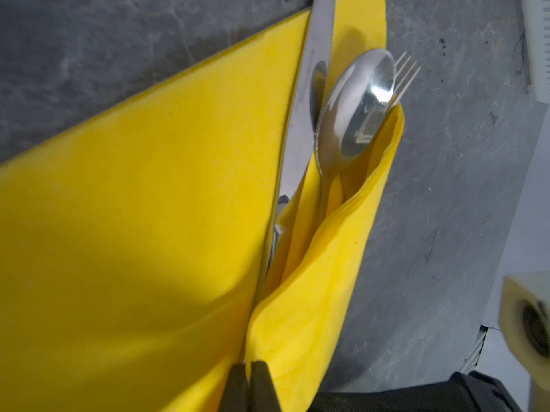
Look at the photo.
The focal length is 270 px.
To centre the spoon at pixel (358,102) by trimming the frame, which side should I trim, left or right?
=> left
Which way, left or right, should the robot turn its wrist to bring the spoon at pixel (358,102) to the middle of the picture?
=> right
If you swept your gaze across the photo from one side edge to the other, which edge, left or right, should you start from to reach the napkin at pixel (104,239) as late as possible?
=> right
